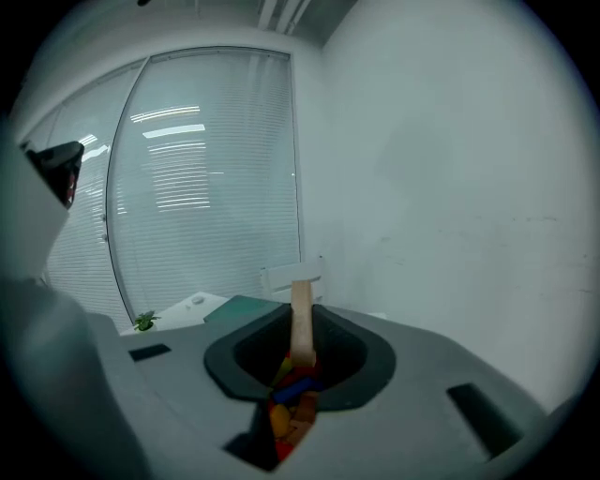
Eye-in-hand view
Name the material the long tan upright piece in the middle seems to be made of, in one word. Wood
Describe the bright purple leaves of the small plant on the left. The small plant's leaves are green, not purple.
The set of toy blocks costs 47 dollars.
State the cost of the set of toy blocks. 47 dollars
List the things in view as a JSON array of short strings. ["window with blinds", "white wall", "small green plant", "white chair", "white table", "wooden block", "colorful blocks", "grey gripper body"]
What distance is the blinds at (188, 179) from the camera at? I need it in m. 0.550 m.
